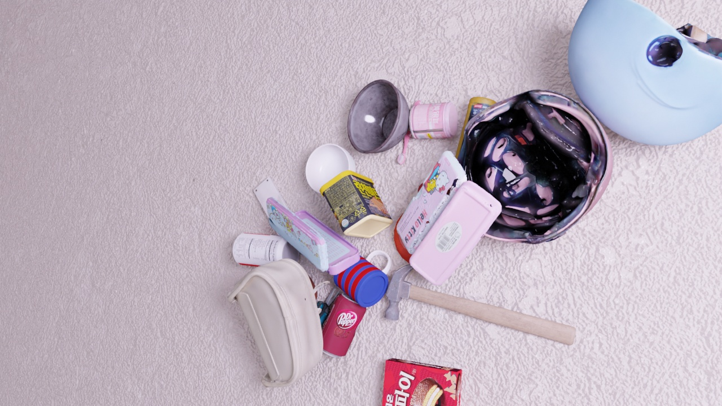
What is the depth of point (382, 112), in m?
0.979
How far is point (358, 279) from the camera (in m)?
0.949
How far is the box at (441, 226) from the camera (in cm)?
87.3
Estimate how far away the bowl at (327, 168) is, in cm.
106.8
